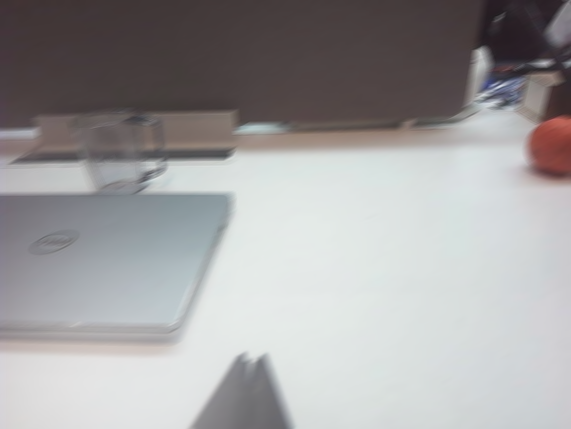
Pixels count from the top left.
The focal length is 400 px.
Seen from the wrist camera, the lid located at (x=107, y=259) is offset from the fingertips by 0.169 meters to the left.
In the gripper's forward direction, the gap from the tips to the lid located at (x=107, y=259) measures 0.239 meters.
